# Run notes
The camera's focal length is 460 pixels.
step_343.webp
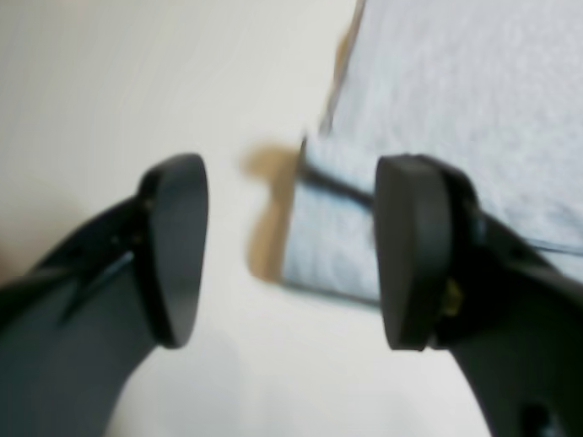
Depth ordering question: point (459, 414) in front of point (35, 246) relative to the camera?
Yes.
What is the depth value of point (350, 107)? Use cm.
Roughly 27.4 centimetres.
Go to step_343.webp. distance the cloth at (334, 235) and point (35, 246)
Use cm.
Roughly 15.5 centimetres.
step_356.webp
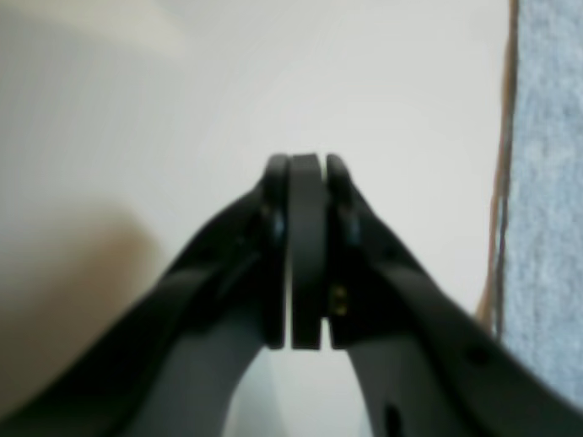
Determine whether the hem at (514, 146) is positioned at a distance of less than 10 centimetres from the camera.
No.
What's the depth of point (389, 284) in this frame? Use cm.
Roughly 7.6 centimetres.
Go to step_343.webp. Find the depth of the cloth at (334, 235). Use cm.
Roughly 23.7 centimetres.
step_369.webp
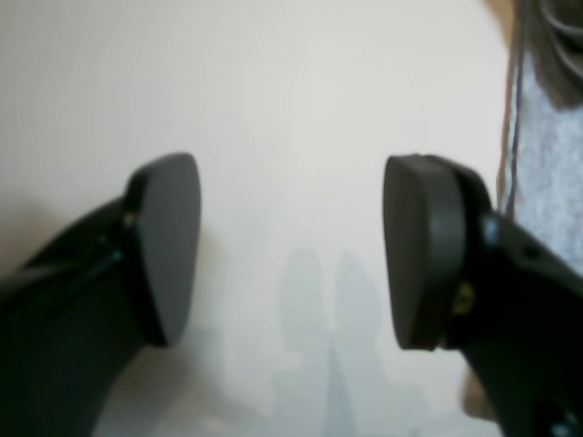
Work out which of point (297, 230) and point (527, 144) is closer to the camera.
Point (527, 144).
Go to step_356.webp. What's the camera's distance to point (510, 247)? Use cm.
Roughly 19.0 centimetres.
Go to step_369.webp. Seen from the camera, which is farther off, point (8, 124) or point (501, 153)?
Point (8, 124).
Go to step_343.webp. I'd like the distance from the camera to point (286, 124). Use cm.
Roughly 27.0 centimetres.
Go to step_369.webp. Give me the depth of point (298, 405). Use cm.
Roughly 23.6 centimetres.
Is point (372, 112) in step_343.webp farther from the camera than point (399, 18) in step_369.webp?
Yes.
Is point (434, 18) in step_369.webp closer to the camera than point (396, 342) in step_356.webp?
No.
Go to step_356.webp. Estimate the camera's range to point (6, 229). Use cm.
Roughly 27.6 centimetres.
